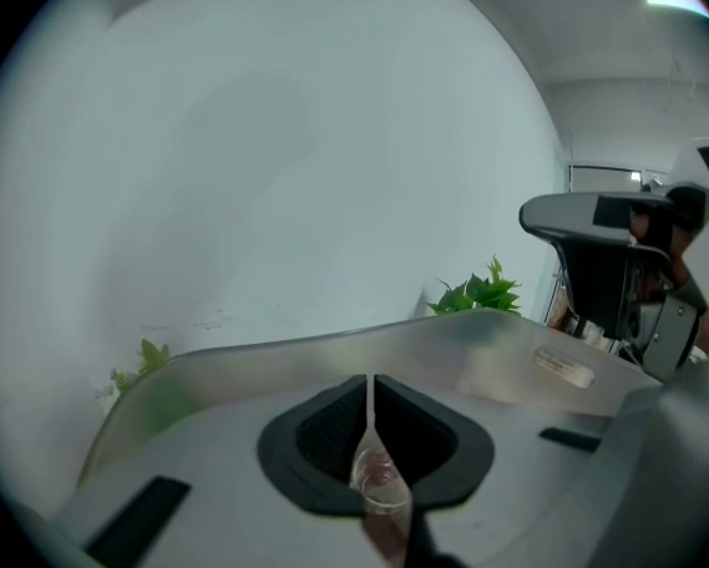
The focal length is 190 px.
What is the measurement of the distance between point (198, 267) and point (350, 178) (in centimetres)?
33.2

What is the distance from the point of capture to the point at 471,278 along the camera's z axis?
42.4 centimetres

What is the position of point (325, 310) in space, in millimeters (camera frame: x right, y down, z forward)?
(-64, 59, 413)

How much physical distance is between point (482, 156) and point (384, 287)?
0.61 metres

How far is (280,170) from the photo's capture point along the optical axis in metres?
0.30

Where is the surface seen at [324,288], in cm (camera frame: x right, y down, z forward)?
(-6.4, 0.9, 39.9)

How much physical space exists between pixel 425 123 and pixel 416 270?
0.41 m

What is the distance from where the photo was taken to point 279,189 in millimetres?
309

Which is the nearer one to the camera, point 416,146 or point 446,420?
point 446,420

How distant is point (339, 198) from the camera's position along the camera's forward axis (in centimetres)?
35.9

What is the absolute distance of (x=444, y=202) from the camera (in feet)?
1.57

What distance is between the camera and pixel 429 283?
0.53 meters

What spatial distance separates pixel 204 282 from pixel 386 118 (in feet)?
1.66

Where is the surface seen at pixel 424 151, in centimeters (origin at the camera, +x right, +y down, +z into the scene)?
(17.4, -34.6, 40.6)

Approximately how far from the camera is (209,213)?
0.27m

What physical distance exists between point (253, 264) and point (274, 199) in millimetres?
123

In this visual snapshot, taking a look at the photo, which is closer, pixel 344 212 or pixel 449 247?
pixel 344 212

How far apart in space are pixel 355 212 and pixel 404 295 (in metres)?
0.26

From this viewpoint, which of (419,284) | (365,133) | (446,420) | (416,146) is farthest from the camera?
(419,284)

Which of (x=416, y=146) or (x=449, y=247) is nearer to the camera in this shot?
(x=416, y=146)

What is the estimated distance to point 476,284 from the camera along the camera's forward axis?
40.2 cm

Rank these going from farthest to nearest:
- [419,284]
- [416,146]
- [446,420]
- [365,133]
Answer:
[419,284] → [416,146] → [365,133] → [446,420]

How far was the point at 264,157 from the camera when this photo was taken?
0.28 metres
